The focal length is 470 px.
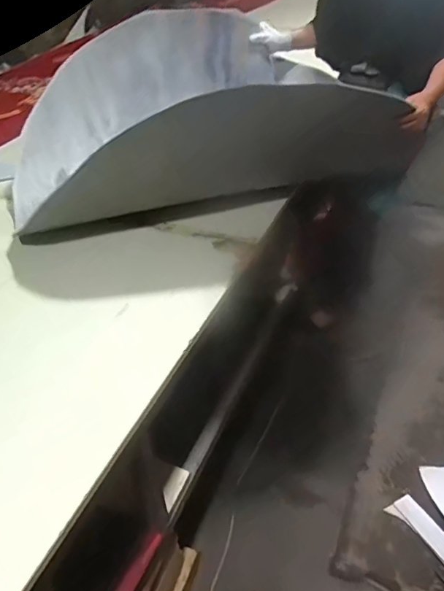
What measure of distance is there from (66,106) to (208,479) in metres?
1.160

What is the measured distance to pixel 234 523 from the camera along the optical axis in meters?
1.313

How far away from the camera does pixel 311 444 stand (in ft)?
4.793

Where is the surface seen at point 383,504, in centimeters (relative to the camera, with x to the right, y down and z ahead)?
(47.7, 61.7, 138.0)

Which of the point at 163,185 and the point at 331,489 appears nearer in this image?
the point at 163,185

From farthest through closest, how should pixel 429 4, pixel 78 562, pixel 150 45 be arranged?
pixel 150 45 > pixel 429 4 > pixel 78 562

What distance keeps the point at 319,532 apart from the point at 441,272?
4.048 feet

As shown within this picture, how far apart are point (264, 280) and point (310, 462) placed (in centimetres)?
59.4

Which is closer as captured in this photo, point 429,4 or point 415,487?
point 429,4

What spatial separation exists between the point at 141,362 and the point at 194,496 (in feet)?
1.803

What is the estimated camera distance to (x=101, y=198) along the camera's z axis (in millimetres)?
1048

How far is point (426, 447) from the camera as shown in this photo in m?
1.524

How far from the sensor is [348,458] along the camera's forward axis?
4.839 feet

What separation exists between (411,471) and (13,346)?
1236 mm

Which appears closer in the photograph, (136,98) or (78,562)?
(78,562)

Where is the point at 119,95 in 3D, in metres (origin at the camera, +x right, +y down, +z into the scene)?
(-0.318, -0.617, 1.450)

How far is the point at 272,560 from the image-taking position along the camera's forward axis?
1279 mm

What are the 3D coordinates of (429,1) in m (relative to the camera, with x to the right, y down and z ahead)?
(0.546, -0.773, 1.254)

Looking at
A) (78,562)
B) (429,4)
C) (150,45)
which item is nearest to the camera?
(78,562)

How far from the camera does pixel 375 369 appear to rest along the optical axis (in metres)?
1.648

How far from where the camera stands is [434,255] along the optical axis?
2.014m

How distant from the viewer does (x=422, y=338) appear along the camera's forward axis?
1.786 meters

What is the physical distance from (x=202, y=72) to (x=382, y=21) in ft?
1.812
